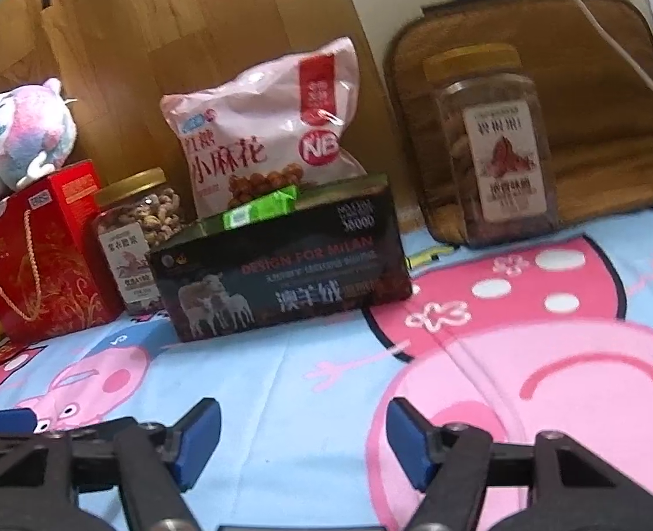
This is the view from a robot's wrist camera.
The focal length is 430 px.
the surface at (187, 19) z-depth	431 millimeters.
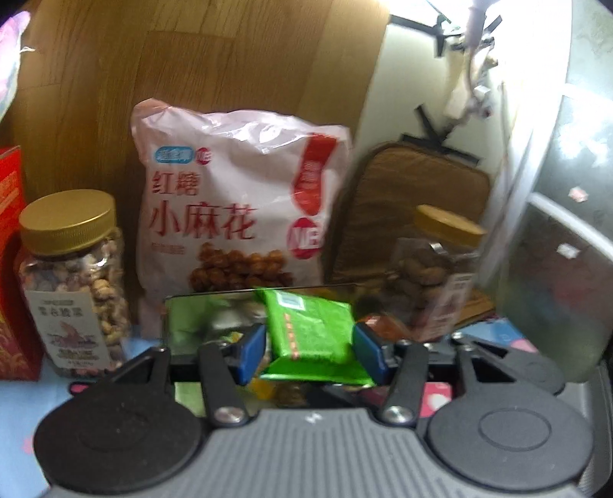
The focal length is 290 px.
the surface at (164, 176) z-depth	210 millimeters.
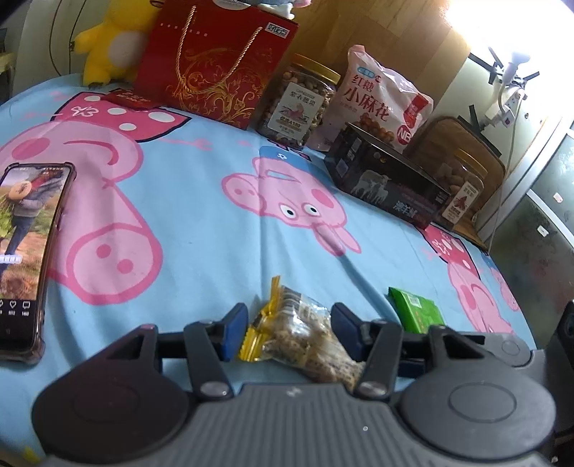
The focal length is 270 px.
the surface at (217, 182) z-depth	248 millimeters.
